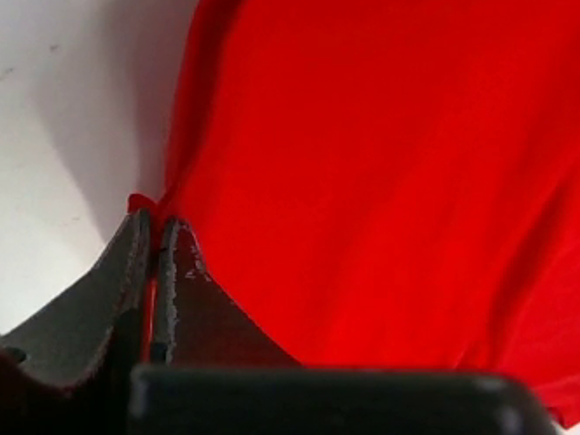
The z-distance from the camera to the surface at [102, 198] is 25.0 centimeters.
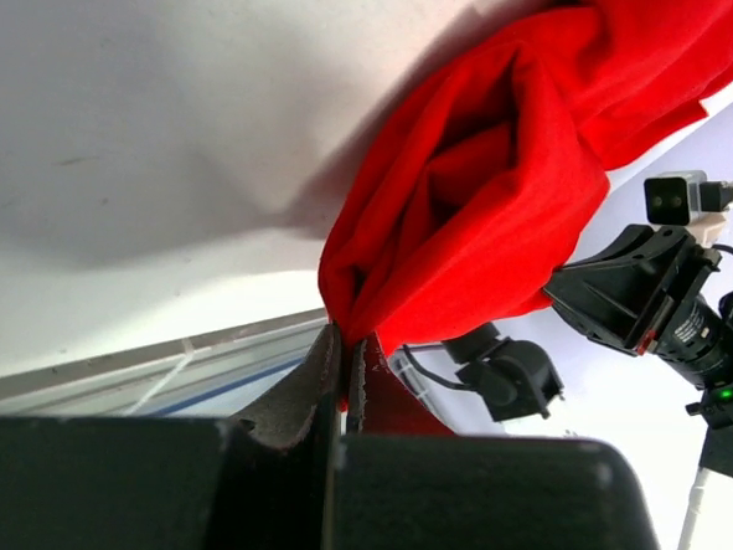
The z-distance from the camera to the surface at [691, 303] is 35.9 centimeters.
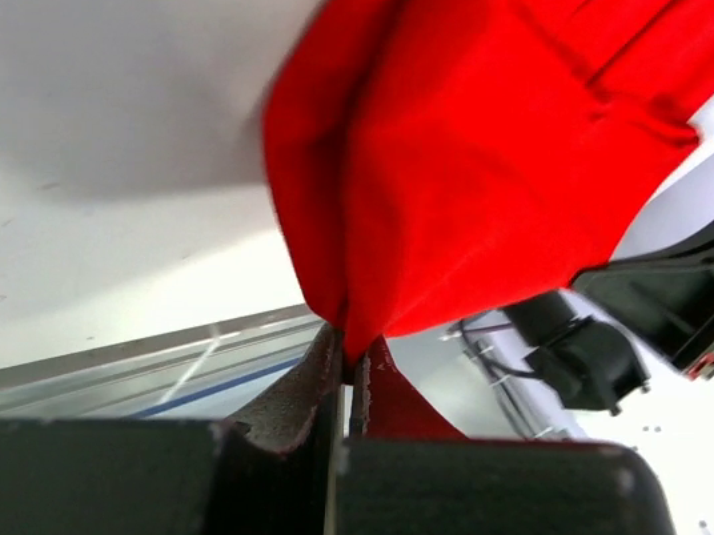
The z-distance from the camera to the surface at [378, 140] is 16.4 centimeters.
